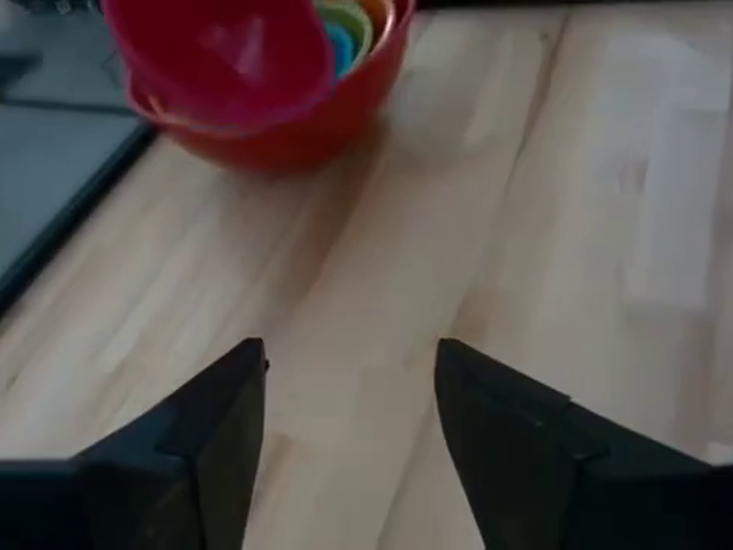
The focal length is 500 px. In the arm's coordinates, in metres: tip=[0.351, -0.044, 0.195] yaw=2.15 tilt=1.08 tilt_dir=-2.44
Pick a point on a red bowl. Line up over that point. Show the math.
Red bowl: at (289, 147)
Spot straight below the gripper: below the picture
Gap right in the picture ~ -0.057 m
Gap up in the picture ~ 0.267 m
Picture right, in the arm's axes = (cos(yaw), sin(yaw)) = (cos(2.15), sin(2.15)) = (-0.547, 0.837)
Picture up, in the arm's axes = (-sin(yaw), cos(yaw)) = (-0.837, -0.547)
Move = gap right * picture right + gap up * picture up = -0.057 * (-0.547, 0.837) + 0.267 * (-0.837, -0.547) = (-0.192, -0.194) m
Goal = tip + move = (0.351, -0.044) + (-0.192, -0.194) = (0.159, -0.238) m
Distance to move = sqrt((-0.192)**2 + (-0.194)**2) = 0.273 m
Lined up already (within 0.02 m)? 0.273 >= 0.02, so no
